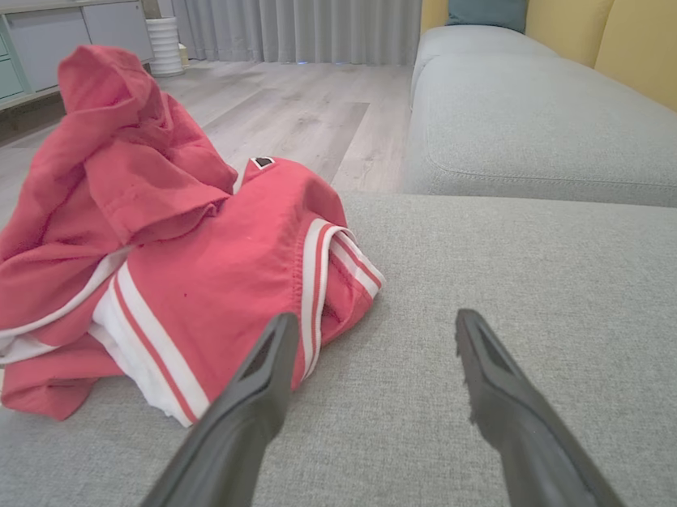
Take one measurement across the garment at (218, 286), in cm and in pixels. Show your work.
Physical size ≈ 17.4 cm
Opposite edges: (14, 209), (341, 333)
Size in pixels = √((341 − 14)² + (333 − 209)²) = 350 px
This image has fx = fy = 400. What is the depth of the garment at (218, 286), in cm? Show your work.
Depth = focal length × physical size / size in pixels = 400 × 17.4 / 350 = 19.9 cm
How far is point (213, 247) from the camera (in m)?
0.19
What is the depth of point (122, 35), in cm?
227.4
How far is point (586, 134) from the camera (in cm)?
61.4
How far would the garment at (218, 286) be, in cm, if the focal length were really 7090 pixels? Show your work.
Depth = focal length × physical size / size in pixels = 7090 × 17.4 / 350 = 352.5 cm
